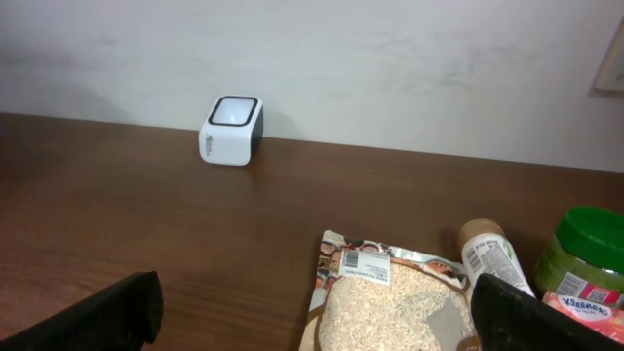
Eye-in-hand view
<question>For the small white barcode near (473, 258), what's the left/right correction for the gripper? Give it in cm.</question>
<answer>15.8 centimeters to the right</answer>
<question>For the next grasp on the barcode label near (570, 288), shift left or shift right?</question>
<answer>right</answer>
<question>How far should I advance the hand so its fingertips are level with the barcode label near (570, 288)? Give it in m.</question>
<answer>0.141 meters</answer>
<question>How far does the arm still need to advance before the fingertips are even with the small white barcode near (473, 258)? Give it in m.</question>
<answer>0.173 meters</answer>
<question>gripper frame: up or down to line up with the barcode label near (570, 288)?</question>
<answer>down</answer>
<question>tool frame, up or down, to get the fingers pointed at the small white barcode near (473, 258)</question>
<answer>down</answer>
